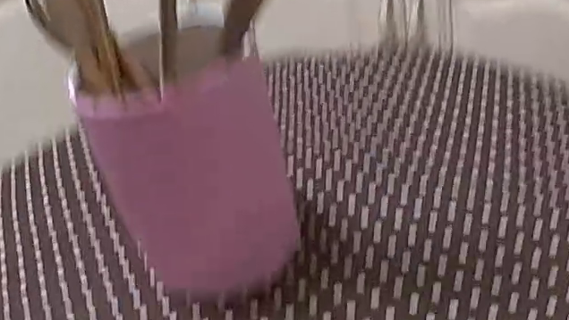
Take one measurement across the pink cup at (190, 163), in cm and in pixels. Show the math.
True size ≈ 7.7 cm
Endpoints: (109, 196), (278, 129)
Size in the image = sqrt((278 - 109)^2 + (196 - 129)^2) = 182 px
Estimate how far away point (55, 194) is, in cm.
35.2
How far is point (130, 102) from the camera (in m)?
0.188
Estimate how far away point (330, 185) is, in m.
0.305
